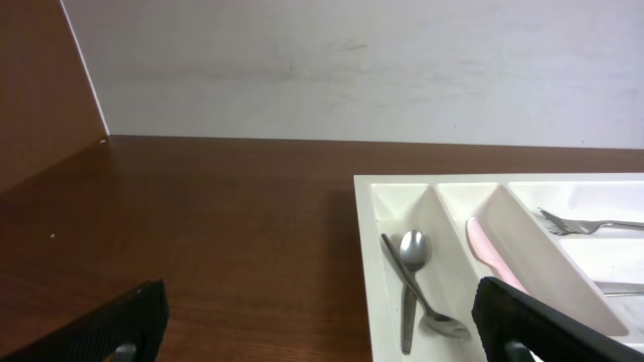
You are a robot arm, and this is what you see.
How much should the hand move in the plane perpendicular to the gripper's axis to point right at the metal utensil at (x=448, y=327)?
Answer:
Go 0.106 m right and 0.159 m down.
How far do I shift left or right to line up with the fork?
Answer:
Around 0.289 m right.
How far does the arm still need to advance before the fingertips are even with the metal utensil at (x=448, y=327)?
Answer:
Approximately 0.122 m.
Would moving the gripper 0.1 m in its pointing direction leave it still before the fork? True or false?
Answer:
true
